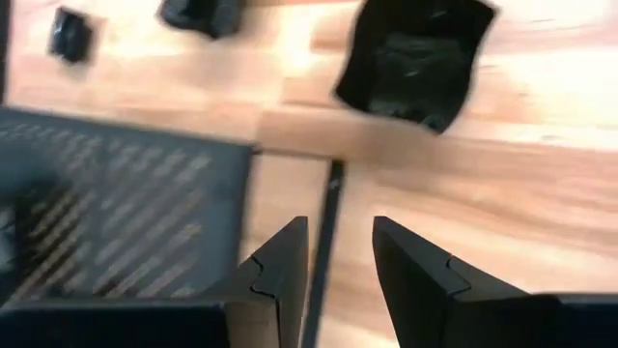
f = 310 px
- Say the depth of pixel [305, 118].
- Approximately 27.9 centimetres.
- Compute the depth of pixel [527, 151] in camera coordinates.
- Approximately 21.2 centimetres.
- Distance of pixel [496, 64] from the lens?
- About 22.0 centimetres from the camera.
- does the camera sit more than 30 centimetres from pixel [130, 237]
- no
